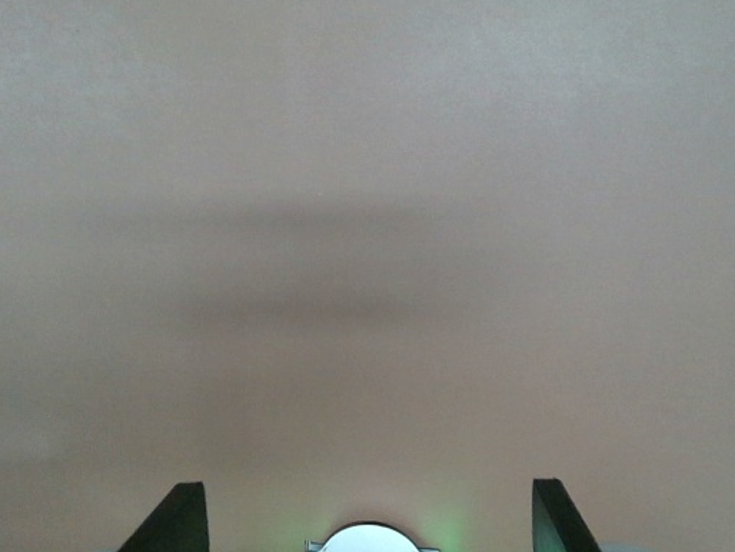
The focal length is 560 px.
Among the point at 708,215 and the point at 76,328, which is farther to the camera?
the point at 76,328

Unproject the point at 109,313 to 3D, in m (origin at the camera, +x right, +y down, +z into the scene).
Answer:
(-0.325, 0.048, 0.720)

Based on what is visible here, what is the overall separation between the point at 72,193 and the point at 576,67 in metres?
0.593

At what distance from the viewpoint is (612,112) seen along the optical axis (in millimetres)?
575

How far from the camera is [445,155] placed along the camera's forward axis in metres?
0.610

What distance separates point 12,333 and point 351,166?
498mm

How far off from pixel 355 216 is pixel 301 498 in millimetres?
400

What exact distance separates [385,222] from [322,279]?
0.340 ft

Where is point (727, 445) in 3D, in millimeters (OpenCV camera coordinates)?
(455, 215, 661)

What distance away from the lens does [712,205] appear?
586mm

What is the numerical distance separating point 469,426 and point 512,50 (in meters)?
0.448

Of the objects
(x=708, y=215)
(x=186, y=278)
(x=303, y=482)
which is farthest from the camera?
(x=303, y=482)

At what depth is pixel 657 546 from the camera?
2.341 feet

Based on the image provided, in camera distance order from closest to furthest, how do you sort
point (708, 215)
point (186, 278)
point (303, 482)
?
point (708, 215), point (186, 278), point (303, 482)

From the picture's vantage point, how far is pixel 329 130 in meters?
0.620

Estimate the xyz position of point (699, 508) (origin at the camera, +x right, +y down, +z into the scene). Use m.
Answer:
(0.439, 0.307, 0.689)

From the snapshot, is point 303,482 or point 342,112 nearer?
point 342,112

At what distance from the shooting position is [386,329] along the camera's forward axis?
0.677 metres

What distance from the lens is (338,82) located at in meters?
0.605

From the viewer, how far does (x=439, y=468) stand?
0.721 meters

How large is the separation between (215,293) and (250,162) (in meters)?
0.169

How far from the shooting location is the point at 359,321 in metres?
0.678

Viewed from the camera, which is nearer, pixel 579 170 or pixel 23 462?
pixel 579 170
